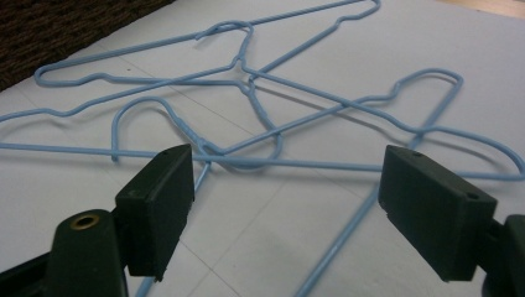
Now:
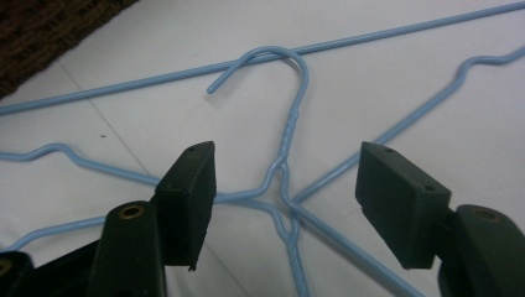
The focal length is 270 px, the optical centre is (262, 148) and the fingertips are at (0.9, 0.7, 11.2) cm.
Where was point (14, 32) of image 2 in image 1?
[75, 19]
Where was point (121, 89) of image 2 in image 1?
[140, 49]
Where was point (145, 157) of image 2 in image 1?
[156, 74]
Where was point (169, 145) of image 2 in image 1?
[170, 68]
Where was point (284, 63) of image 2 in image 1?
[239, 30]
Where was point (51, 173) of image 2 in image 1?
[93, 88]
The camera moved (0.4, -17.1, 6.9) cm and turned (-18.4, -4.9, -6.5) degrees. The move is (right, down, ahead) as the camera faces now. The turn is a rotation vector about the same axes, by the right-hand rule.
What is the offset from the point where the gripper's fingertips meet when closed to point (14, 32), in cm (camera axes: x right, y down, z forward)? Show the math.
Same point in image 1: (75, 19)
Lens distortion: small
With the camera's turn undone = (75, 19) rotated by (18.4, 4.9, 6.5) degrees = (89, -125)
Disparity in y = -125 - 32 = -157 px
Pixels from centre = -125 - 148 = -273 px
Depth = (focal length · move down - pixels from centre · move ahead) / disparity = (270 · (-17.1) - (-273) · 6.9) / (-157) = (-4617 - (-1883.7)) / (-157) = -2733.3 / (-157) = 17.4 cm
Right of the camera = (x - centre x) · depth / focal length = (14 - 262) · 17.4 / 270 = -16.0 cm
Down from the camera = (y - centre y) · depth / focal length = (32 - 148) · 17.4 / 270 = -7.5 cm
Offset = (right, down, depth) - fingertips = (-16.0, -7.5, 17.4) - (0.9, 0.7, 11.2) = (-16.9, -8.2, 6.2) cm
Between the fingers? no
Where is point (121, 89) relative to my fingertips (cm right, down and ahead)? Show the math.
Same point in image 1: (140, 49)
Lens distortion: small
With the camera's turn undone = (140, 49) rotated by (18.4, 4.9, 6.5) degrees = (165, -76)
Disparity in y = -76 - 89 = -165 px
Pixels from centre = -76 - 148 = -224 px
Depth = (focal length · move down - pixels from centre · move ahead) / disparity = (270 · (-17.1) - (-224) · 6.9) / (-165) = (-4617 - (-1545.6)) / (-165) = -3071.4 / (-165) = 18.6 cm
Right of the camera = (x - centre x) · depth / focal length = (121 - 262) · 18.6 / 270 = -9.7 cm
Down from the camera = (y - centre y) · depth / focal length = (89 - 148) · 18.6 / 270 = -4.1 cm
Offset = (right, down, depth) - fingertips = (-9.7, -4.1, 18.6) - (0.9, 0.7, 11.2) = (-10.6, -4.8, 7.4) cm
Between the fingers? no
